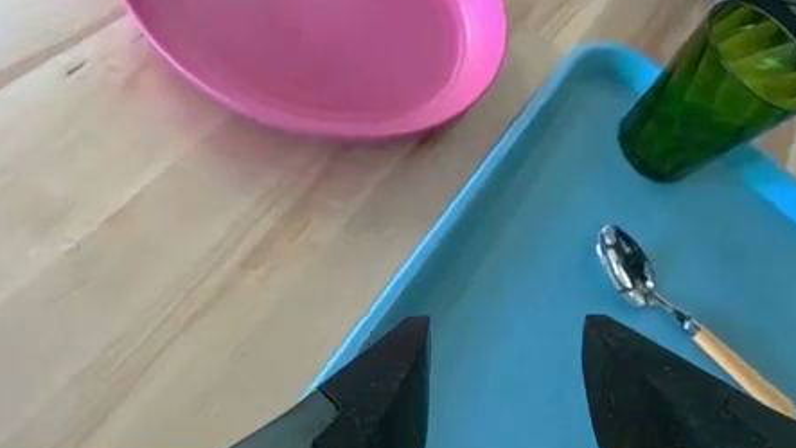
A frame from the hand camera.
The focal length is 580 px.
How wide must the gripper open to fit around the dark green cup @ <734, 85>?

Approximately 8 cm.

